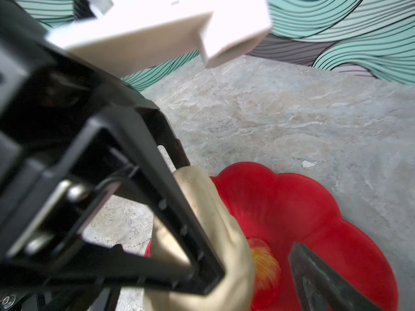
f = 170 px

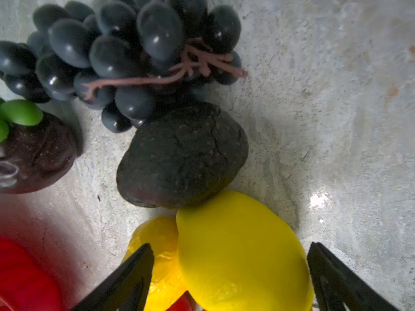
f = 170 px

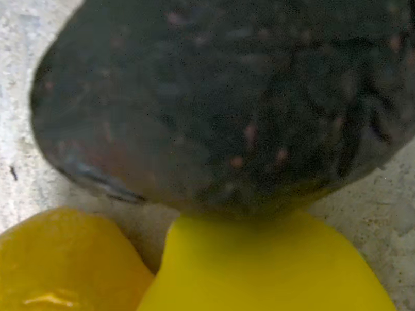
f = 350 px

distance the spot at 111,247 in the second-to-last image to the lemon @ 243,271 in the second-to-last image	6.1 inches.
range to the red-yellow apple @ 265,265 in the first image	6.9 inches.
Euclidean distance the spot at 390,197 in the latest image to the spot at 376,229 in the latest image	0.4 inches.
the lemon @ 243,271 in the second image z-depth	3.1 inches.
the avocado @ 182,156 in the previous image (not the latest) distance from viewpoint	3.3 inches.
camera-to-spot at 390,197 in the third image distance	3.6 inches.
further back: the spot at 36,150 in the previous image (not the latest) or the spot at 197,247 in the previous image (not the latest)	The spot at 36,150 in the previous image (not the latest).
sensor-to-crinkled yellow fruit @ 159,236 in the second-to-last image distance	4.9 inches.
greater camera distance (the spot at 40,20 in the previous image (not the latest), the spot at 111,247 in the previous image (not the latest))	The spot at 111,247 in the previous image (not the latest).
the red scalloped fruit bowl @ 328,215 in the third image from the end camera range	8.5 inches.
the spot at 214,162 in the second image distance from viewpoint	3.3 inches.
